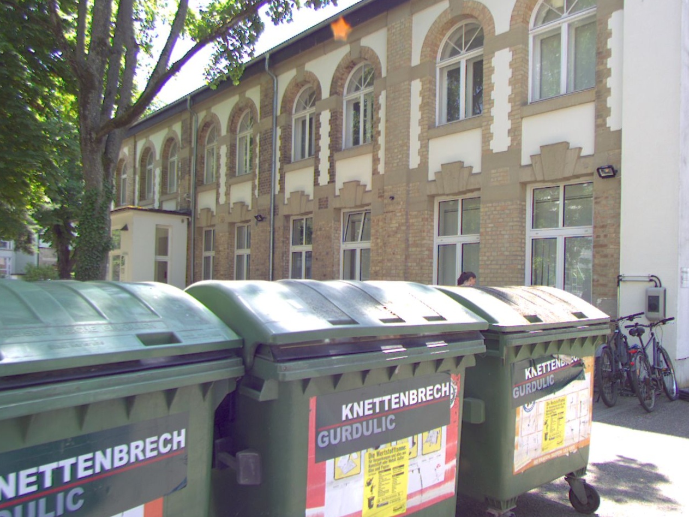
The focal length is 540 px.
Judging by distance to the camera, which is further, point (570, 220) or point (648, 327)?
point (570, 220)

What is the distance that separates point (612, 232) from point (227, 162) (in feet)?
39.4

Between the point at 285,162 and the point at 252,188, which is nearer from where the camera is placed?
the point at 285,162

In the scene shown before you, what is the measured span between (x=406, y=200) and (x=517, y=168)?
257 cm

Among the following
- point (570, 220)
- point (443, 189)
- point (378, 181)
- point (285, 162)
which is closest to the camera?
point (570, 220)

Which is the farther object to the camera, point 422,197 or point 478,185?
point 422,197

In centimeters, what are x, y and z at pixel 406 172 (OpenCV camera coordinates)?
(132, -178, 1177)

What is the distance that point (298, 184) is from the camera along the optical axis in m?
14.7

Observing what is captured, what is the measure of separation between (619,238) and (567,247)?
1056 mm

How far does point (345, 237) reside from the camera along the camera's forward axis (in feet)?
44.8

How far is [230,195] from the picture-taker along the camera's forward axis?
1719cm

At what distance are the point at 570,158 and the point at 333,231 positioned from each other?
599 cm

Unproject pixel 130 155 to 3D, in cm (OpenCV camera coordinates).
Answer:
(-911, -421, 2289)

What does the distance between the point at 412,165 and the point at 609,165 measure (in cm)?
407

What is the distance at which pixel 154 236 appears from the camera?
18122mm

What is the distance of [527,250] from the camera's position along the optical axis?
1001 centimetres

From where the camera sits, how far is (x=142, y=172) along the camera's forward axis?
885 inches

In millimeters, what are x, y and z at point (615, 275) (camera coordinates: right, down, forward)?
(4284, 273, 8714)

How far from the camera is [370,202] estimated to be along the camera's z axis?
42.6 ft

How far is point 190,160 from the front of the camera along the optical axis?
19.1m

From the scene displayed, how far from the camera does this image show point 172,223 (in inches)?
732

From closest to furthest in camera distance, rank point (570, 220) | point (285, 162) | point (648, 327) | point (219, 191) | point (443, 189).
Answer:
point (648, 327)
point (570, 220)
point (443, 189)
point (285, 162)
point (219, 191)

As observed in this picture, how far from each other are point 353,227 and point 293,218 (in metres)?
1.87
